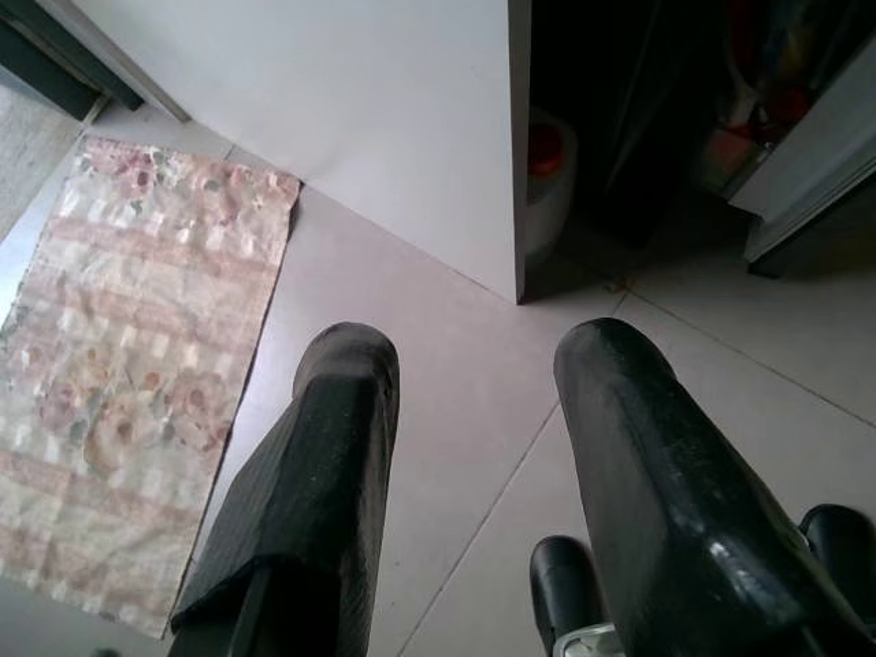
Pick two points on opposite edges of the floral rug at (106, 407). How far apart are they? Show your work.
Actual size ≈ 62.6 cm
Edges: (47, 594), (187, 153)
Size in pixels = √((187 − 47)² + (594 − 153)²) = 463 px
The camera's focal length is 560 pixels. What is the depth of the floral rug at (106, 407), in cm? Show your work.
Depth = focal length × actual size / size in pixels = 560 × 62.6 / 463 = 75.7 cm
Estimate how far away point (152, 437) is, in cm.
73.4
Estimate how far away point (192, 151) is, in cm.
81.4
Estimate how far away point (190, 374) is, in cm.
74.4
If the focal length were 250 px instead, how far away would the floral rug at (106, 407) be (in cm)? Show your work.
Depth = focal length × actual size / size in pixels = 250 × 62.6 / 463 = 33.8 cm
